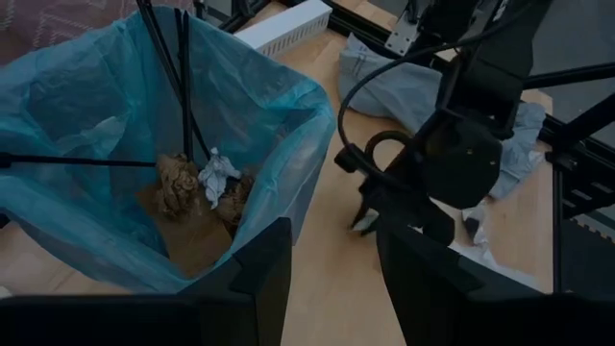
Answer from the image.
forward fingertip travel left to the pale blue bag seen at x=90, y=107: 15.3cm.
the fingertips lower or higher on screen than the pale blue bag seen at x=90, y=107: Lower.
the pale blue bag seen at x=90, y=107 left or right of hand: Left.
